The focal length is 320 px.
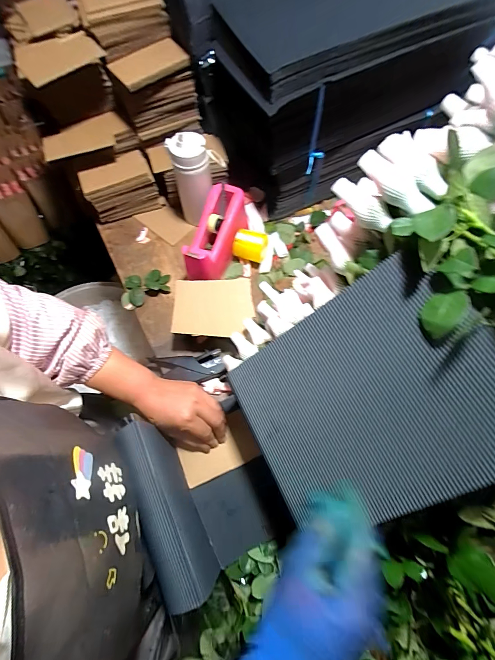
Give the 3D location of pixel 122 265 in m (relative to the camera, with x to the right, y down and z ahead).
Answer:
(-0.283, -0.146, 0.717)

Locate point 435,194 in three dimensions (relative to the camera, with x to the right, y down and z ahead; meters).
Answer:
(0.191, -0.138, 0.323)

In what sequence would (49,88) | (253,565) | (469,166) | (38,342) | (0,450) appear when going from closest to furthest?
1. (0,450)
2. (469,166)
3. (38,342)
4. (253,565)
5. (49,88)

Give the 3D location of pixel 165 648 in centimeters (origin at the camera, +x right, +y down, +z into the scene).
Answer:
(-11.0, 42.7, 42.5)

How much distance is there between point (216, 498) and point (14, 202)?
1352mm

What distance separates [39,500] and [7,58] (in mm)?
2463

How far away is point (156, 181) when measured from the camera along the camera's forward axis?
2.396ft

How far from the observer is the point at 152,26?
644mm

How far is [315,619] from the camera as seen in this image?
232 mm

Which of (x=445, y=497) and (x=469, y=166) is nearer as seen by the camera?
(x=445, y=497)

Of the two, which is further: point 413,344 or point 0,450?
point 413,344

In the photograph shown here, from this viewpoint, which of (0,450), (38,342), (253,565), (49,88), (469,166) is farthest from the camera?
(49,88)

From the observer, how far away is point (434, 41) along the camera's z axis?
52.2 cm

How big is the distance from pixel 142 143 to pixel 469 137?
2.034 feet

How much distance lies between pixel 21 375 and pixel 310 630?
0.35 metres

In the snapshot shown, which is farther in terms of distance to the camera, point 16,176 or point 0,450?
point 16,176

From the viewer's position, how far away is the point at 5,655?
0.18 m

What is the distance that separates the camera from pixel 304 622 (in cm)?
23.6

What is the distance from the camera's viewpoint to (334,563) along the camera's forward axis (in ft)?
0.81

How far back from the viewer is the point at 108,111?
689 mm

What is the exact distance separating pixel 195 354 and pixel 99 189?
424 millimetres

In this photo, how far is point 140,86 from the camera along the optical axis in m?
0.60

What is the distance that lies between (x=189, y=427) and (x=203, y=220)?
16.09 inches
